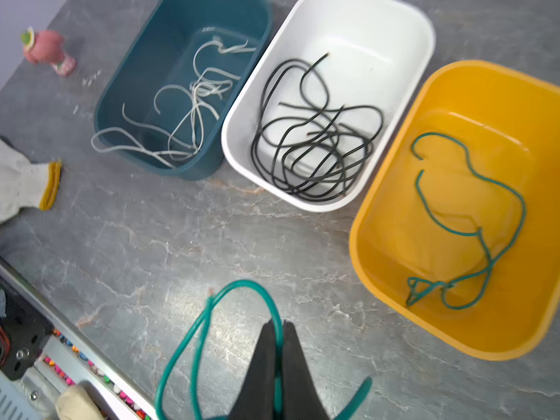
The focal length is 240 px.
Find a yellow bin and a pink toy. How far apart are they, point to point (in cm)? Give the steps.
Yellow bin: at (532, 133), depth ≈ 25.5 cm
Pink toy: at (42, 44), depth ≈ 35.6 cm
Gap in the image plane ≈ 65.1 cm
Depth gap = 35.6 − 25.5 = 10.1 cm
Total distance = √(gap in the image plane² + depth gap²) = √(65.1² + 10.1²) = 65.9 cm
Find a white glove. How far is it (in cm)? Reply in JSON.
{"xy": [10, 184], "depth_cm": 35.6}
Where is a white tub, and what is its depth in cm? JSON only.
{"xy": [376, 37], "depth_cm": 30.1}
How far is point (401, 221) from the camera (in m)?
0.274
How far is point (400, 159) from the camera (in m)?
0.287
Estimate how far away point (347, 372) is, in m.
0.255
